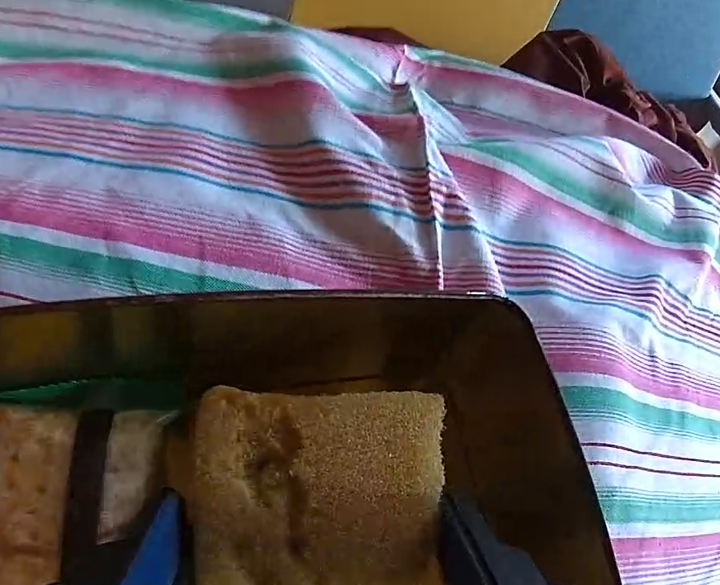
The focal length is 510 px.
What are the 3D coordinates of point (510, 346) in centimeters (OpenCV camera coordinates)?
(4.2, 1.4, 13.6)

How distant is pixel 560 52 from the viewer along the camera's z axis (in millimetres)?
486

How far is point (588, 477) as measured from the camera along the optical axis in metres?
0.111

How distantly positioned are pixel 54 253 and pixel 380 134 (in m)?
0.150

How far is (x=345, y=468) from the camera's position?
0.111 m

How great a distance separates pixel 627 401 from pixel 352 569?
160mm

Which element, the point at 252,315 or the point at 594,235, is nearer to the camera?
the point at 252,315

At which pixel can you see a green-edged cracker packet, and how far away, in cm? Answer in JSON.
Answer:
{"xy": [31, 487], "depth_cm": 9.7}

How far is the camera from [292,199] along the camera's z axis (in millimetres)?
204

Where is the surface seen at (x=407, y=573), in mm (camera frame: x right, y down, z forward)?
(12, 64, 104)

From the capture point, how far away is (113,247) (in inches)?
6.61

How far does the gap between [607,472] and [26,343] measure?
20.6cm

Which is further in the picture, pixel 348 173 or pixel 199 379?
pixel 348 173

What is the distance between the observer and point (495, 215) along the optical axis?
0.250 metres

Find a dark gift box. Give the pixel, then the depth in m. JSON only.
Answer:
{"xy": [485, 322], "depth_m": 0.138}

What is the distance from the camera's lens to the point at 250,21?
263 millimetres

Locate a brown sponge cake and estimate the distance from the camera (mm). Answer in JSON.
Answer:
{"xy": [319, 528], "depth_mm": 105}

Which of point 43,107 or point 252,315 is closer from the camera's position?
point 252,315

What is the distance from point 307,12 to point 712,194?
1.976 ft

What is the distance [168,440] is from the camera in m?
0.119
